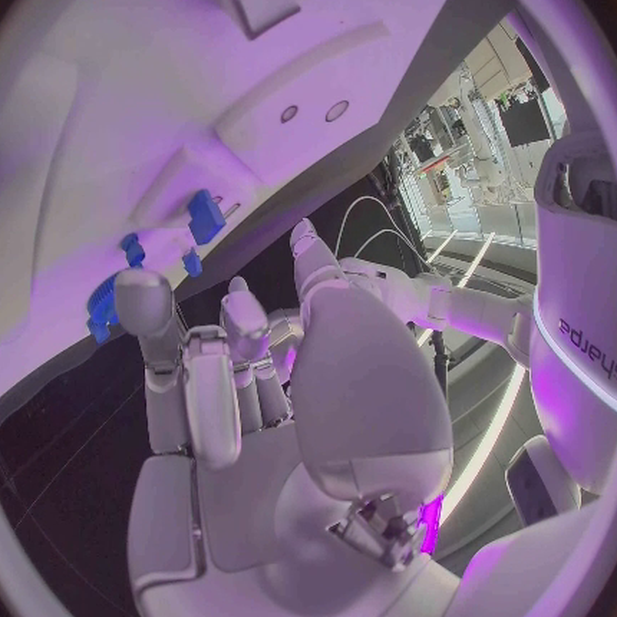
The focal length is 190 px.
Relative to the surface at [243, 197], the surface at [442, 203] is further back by 220 cm.
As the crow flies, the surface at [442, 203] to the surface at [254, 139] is 327 cm.
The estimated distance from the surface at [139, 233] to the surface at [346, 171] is 37 cm.
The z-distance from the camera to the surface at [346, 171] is 36 cm.
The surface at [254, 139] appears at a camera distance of 10 cm.
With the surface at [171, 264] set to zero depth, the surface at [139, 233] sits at -9 cm.
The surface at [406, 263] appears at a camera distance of 73 cm.
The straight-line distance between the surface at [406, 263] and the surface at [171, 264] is 79 cm.
